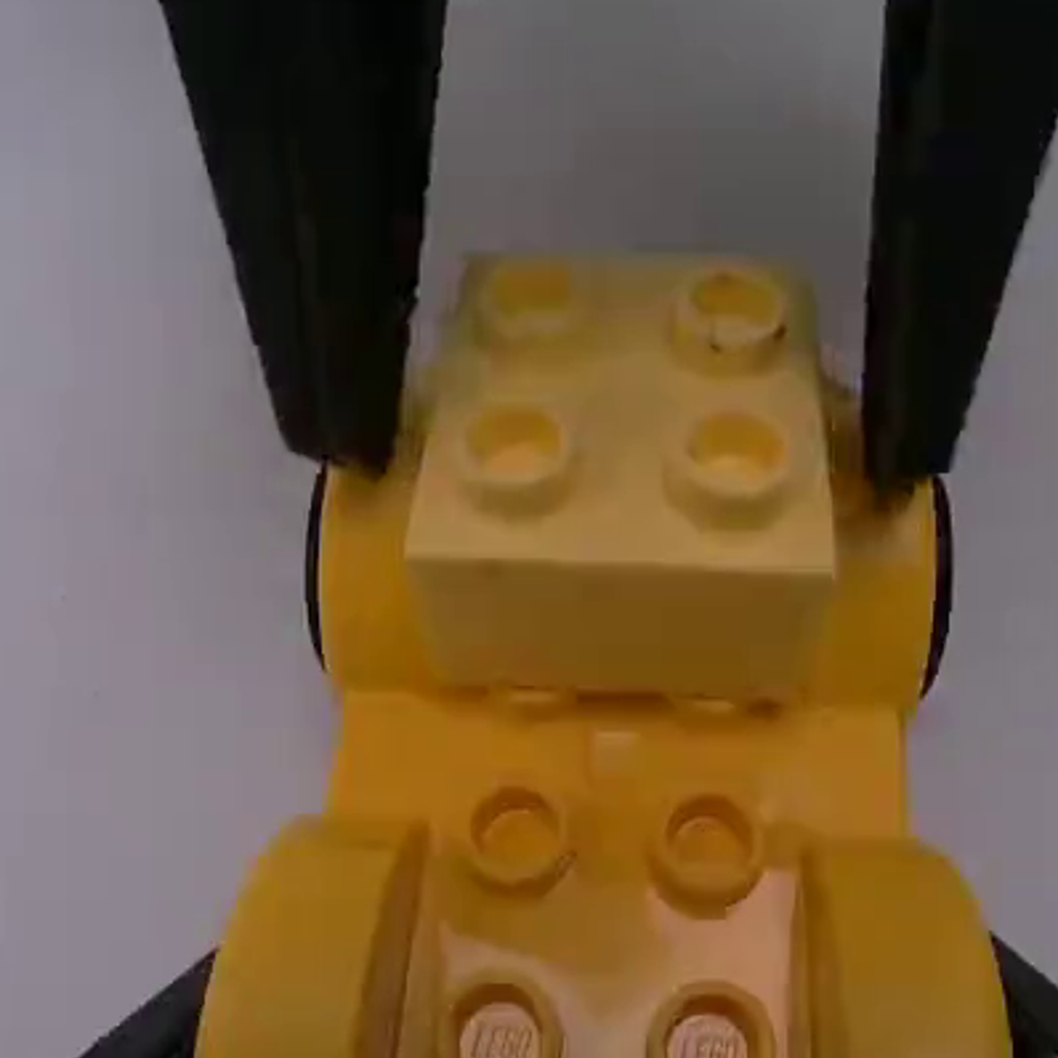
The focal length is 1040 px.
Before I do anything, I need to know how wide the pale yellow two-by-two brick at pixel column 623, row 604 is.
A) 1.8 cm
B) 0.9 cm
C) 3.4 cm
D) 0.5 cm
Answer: C) 3.4 cm
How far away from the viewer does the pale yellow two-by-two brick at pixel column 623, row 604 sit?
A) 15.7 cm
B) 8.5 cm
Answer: B) 8.5 cm
